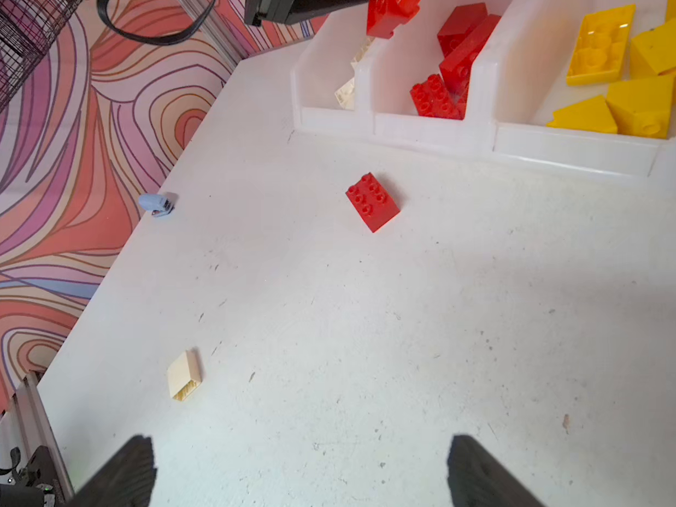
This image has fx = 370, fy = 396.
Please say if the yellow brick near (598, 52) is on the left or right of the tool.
right

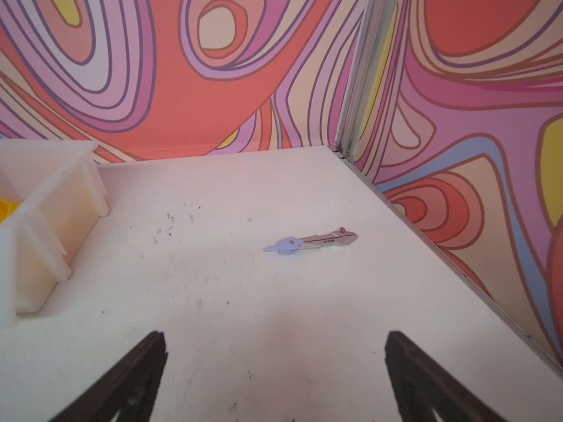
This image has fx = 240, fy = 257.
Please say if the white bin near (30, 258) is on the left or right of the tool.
left

